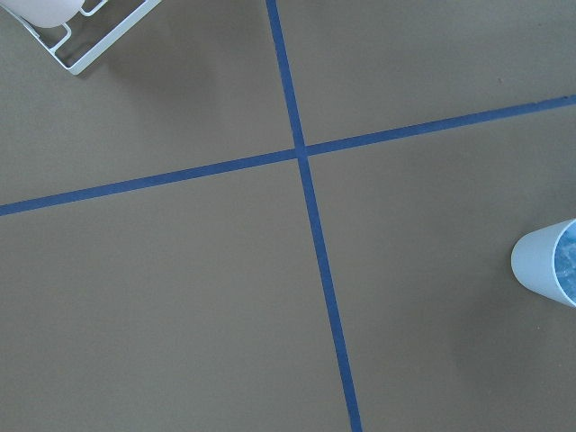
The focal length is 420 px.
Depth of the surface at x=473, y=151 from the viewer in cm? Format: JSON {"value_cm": 40.4}
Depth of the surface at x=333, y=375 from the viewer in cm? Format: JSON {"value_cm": 39.0}
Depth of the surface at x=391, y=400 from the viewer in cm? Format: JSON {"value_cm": 38.8}
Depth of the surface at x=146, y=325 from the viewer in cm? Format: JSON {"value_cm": 39.4}
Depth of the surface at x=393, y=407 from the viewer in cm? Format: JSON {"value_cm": 38.8}
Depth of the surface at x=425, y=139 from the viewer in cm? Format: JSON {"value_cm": 40.5}
